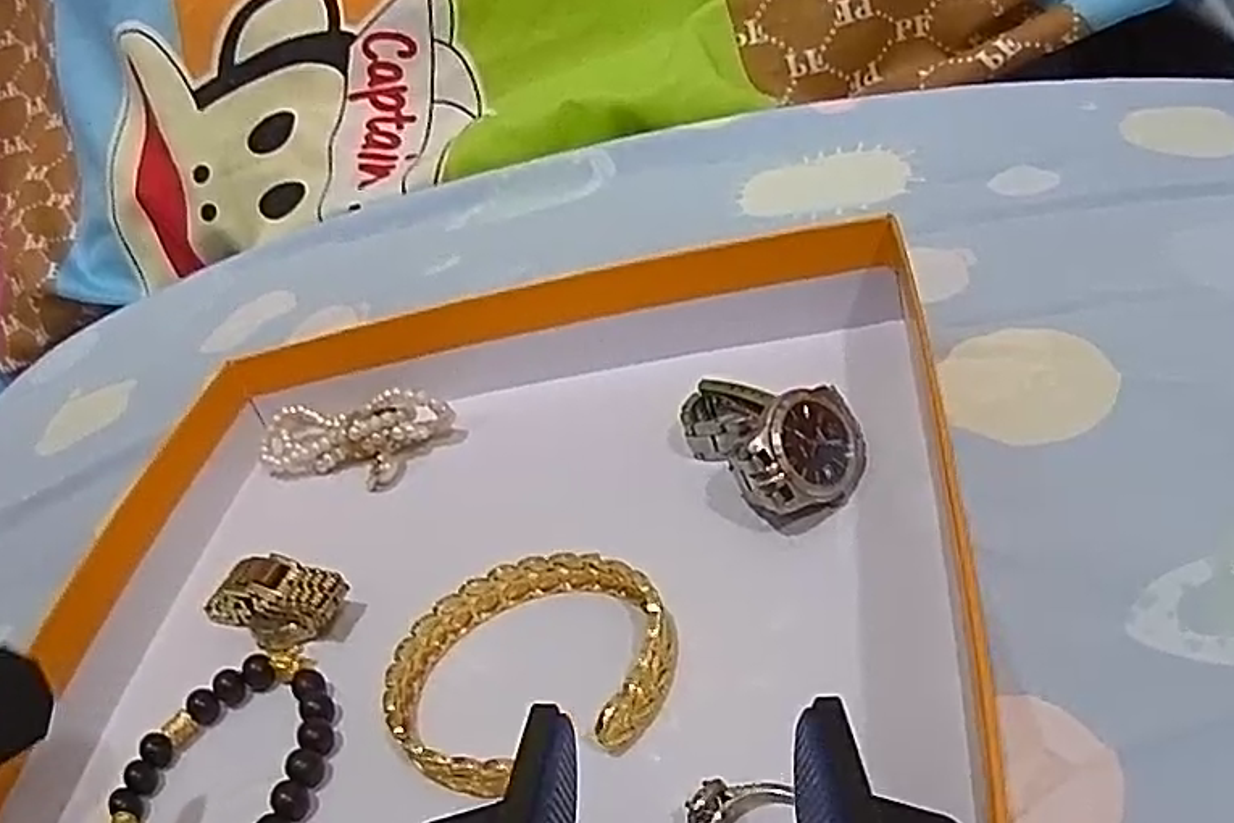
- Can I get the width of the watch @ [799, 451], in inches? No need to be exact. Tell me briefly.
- Something like 1 inch.
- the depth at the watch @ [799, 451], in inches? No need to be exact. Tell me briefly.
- Close to 8 inches.
